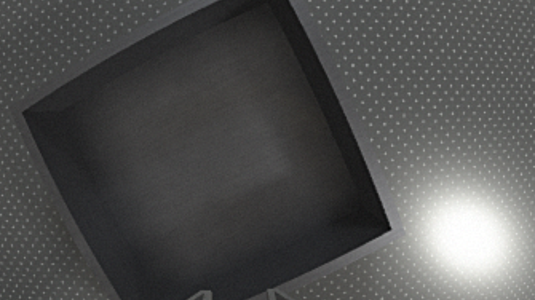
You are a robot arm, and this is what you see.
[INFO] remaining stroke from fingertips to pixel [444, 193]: 0.145 m
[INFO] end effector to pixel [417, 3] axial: 0.148 m
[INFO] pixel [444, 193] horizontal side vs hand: right
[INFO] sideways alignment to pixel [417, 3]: right 0.150 m
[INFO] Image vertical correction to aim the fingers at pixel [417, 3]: up
